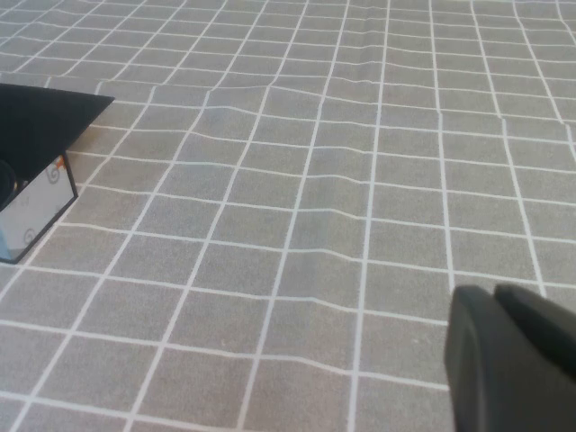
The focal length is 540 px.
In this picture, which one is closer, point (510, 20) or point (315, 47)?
point (315, 47)

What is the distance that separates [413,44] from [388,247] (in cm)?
32.5

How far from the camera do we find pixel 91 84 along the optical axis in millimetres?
495

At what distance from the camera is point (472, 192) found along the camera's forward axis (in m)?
0.380

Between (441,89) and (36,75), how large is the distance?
1.225 feet

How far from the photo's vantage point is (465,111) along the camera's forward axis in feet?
1.535

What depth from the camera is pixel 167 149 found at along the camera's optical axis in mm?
414

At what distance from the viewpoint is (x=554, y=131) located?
44.4 centimetres

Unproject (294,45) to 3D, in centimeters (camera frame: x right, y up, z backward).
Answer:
(1.5, 18.5, -56.9)

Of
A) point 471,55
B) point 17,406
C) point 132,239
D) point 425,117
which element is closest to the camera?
point 17,406

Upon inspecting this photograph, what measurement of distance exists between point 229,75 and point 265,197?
0.192 meters

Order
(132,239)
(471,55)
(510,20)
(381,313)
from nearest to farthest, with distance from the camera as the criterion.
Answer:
(381,313), (132,239), (471,55), (510,20)

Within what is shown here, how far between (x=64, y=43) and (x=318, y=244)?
0.387m

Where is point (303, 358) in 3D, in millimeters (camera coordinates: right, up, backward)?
(12, -68, -272)

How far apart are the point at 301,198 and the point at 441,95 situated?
0.660 feet

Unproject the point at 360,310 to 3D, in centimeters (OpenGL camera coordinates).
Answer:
(4.4, -4.8, -29.6)

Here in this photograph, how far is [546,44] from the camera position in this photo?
0.582 m

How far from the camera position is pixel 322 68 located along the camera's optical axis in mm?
528

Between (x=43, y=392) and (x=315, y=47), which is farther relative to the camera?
(x=315, y=47)

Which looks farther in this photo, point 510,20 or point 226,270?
point 510,20

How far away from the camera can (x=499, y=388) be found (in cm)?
7.0

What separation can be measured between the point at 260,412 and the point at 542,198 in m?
0.251

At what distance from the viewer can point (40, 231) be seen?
33.9 centimetres
